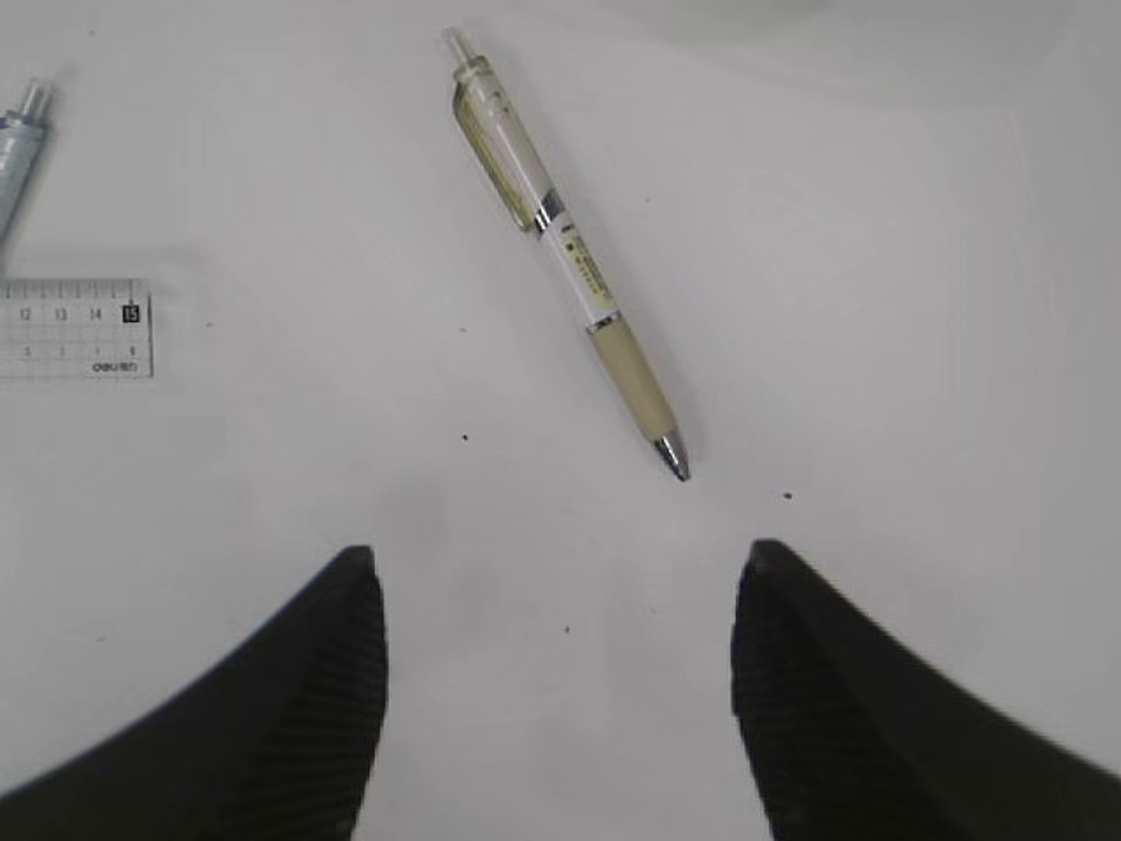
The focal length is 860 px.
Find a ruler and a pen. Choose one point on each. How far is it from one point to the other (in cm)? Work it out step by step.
Ruler: pixel (63, 328), depth ≈ 25.5 cm
Pen: pixel (487, 121), depth ≈ 24.7 cm
Difference across the image ≈ 13.9 cm
Depth difference = 25.5 − 24.7 = 0.8 cm
Total distance = √(difference across the image² + depth difference²) = √(13.9² + 0.8²) = 13.9 cm
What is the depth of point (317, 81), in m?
0.256
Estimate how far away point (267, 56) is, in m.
0.255
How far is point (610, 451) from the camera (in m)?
0.266
